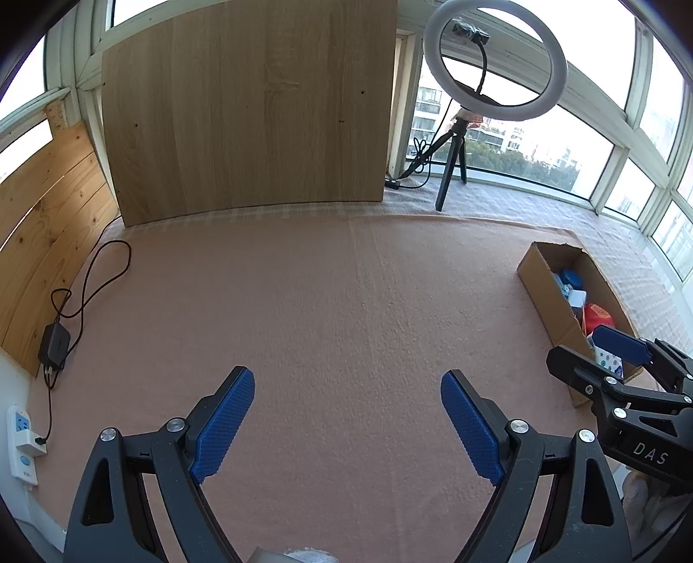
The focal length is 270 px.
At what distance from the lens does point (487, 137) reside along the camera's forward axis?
0.54 m

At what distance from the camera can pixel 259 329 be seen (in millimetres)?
294

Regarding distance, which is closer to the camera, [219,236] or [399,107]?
[219,236]

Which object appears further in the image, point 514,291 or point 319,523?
point 514,291

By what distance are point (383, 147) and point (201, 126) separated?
32.1cm

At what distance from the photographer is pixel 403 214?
464 millimetres

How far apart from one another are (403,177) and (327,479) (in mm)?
577

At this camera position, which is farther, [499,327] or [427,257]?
[427,257]

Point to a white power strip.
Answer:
[21, 438]

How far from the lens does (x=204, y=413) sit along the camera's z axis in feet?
0.24

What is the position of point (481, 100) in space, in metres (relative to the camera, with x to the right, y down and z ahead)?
(0.246, -0.357, 0.345)

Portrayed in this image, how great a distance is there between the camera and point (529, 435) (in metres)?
0.06

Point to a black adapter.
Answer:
(54, 341)

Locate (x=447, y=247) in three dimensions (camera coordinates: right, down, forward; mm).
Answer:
(162, -79, 410)

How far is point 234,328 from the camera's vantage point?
292mm

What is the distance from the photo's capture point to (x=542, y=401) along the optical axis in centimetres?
24.7

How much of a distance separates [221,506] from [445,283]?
382 mm

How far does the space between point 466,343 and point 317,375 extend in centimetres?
18.1

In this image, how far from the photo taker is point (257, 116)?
13.62 inches
